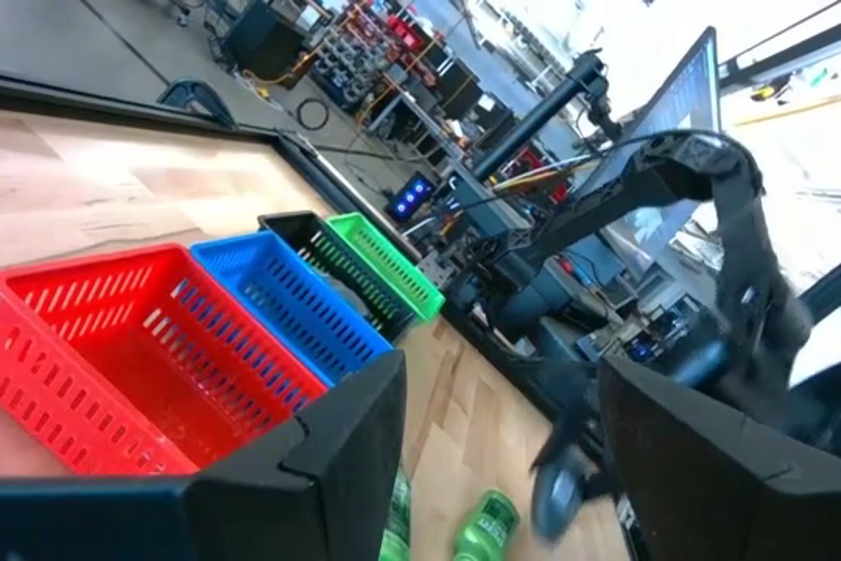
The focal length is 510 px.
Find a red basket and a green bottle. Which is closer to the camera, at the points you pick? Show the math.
Red basket: pixel (139, 373), depth ≈ 30.1 cm
Green bottle: pixel (492, 521), depth ≈ 42.8 cm
Depths: 30.1 < 42.8
Answer: red basket
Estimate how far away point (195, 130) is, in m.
0.617
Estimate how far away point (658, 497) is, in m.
0.081
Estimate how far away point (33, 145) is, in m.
0.386
